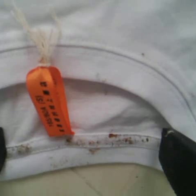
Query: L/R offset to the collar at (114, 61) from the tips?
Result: right: 1.7 cm
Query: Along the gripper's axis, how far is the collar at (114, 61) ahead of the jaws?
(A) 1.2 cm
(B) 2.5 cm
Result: A
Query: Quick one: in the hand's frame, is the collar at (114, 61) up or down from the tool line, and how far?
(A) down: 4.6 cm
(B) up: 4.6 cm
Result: B
